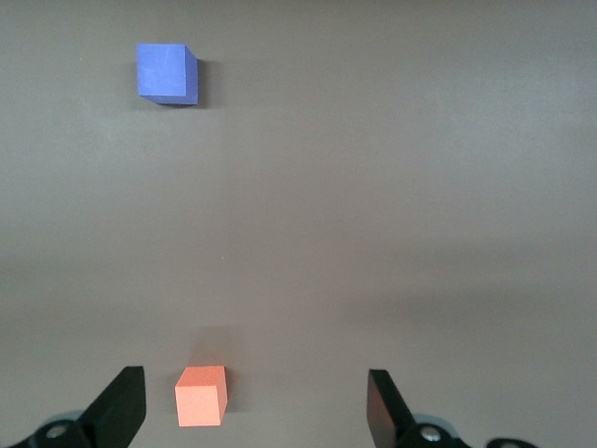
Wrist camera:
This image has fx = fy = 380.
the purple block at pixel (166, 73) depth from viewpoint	45.7 cm
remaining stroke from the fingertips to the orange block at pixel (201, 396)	35.6 cm
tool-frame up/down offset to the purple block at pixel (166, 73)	Up: 22.3 cm
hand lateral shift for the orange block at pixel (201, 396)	Left: 10.5 cm
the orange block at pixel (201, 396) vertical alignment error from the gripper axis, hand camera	Down: 20.8 cm
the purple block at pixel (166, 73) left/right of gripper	Left
